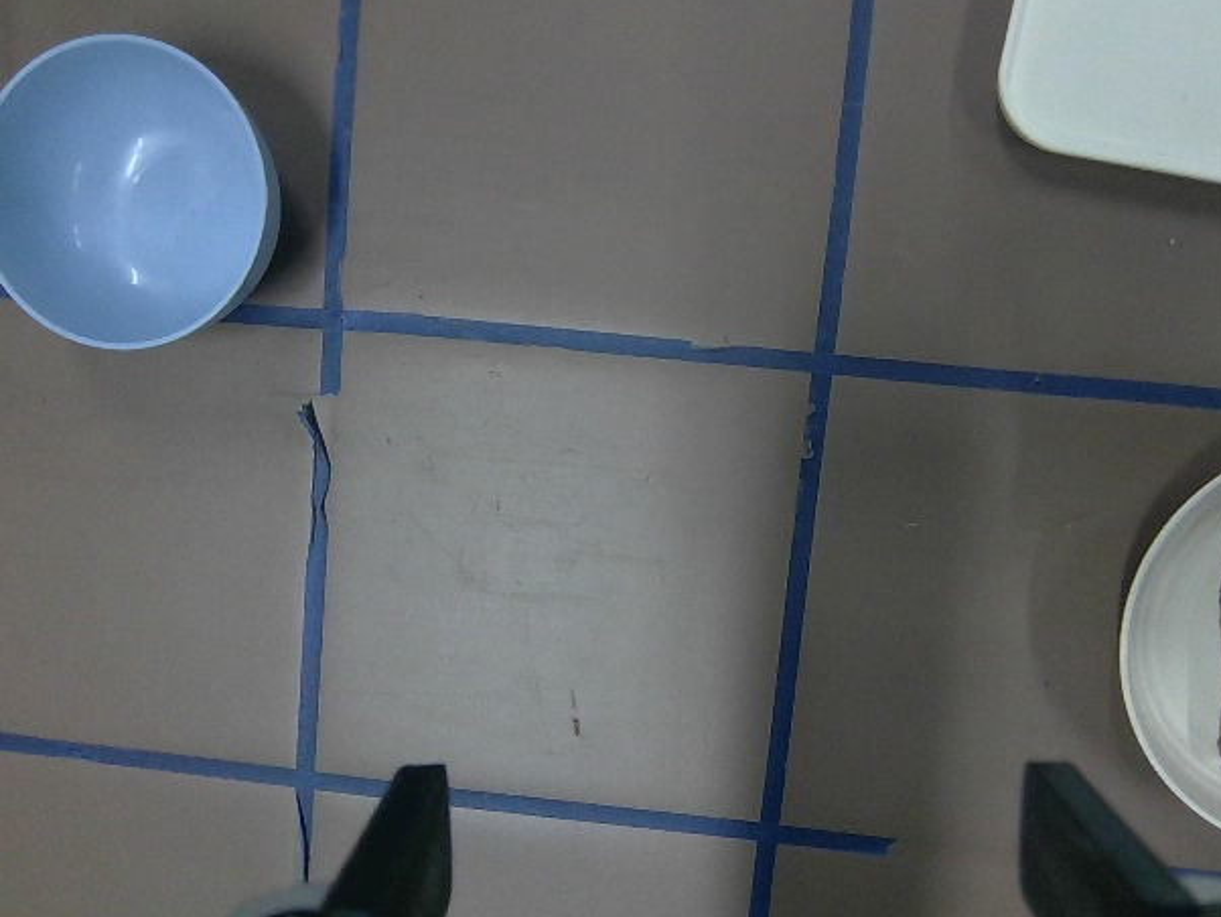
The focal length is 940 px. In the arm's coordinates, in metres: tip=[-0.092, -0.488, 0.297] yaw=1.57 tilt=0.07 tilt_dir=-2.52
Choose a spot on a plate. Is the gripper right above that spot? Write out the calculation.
Plate: pixel (1169, 648)
Going straight down, the gripper lands at: (711, 532)
Error right in the picture ≈ 0.219 m
Error up in the picture ≈ -0.058 m
Picture right, in the arm's axes = (cos(yaw), sin(yaw)) = (cos(1.57), sin(1.57)) = (0.001, 1.000)
Picture up, in the arm's axes = (-sin(yaw), cos(yaw)) = (-1.000, 0.001)
Move = error right × picture right + error up × picture up = 0.219 × (0.001, 1.000) + (-0.058) × (-1.000, 0.001) = (0.058, 0.219) m
Target = tip + move = (-0.092, -0.488) + (0.058, 0.219) = (-0.034, -0.269) m
Length of the move = √(0.058² + 0.219²) = 0.227 m
Lined up (within 0.02 m)? 0.227 ≥ 0.02, so no
